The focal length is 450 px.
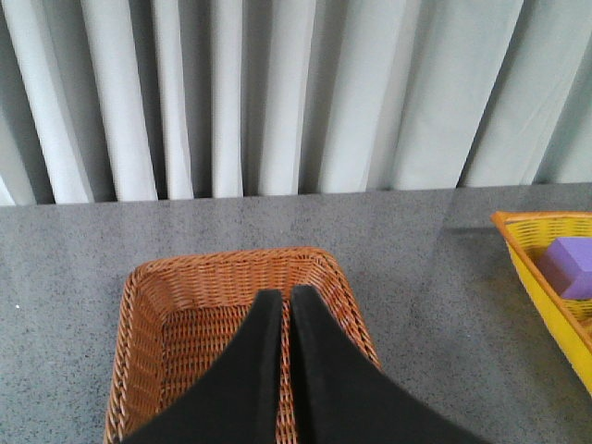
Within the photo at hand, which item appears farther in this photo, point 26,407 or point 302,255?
point 302,255

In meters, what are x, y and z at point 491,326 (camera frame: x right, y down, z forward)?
(0.242, 0.156, 0.567)

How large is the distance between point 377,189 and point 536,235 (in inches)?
10.33

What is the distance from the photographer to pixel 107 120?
647 millimetres

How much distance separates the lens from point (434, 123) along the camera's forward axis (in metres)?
0.730

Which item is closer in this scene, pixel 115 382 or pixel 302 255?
pixel 115 382

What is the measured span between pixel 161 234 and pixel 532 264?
49.6 centimetres

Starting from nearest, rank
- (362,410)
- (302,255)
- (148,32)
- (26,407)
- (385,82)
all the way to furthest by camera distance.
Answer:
(362,410), (26,407), (302,255), (148,32), (385,82)

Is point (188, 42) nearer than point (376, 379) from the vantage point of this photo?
No

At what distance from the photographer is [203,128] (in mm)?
699

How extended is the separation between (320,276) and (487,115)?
1.312ft

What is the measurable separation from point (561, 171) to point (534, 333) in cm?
36.4

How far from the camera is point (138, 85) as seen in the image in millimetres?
623

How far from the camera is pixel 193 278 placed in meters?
0.536

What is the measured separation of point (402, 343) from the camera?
1.775 ft

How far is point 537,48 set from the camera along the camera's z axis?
651mm

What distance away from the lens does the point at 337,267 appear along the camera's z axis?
54.5 centimetres

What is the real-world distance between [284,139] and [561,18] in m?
0.421

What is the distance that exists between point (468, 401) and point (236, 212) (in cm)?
41.4

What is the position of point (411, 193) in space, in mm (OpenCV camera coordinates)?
(201, -14, 799)

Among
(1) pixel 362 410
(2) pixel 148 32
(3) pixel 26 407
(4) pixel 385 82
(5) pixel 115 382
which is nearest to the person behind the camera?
(1) pixel 362 410

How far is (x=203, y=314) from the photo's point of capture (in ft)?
1.766

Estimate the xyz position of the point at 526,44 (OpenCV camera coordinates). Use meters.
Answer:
(0.326, -0.222, 0.649)
